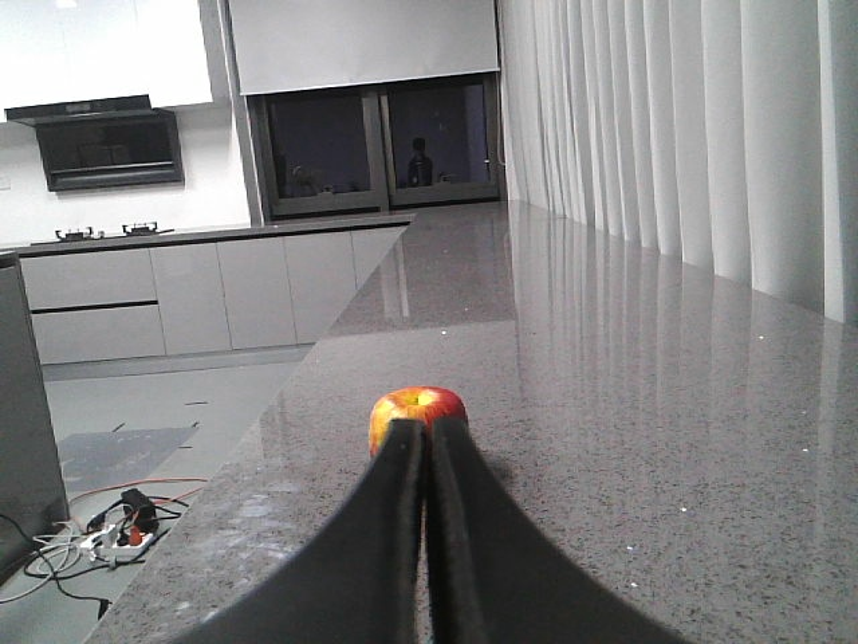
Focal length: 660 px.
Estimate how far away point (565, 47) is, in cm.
233.0
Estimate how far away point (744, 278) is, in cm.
108.3
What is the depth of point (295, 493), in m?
0.481
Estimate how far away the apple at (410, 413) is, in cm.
46.1
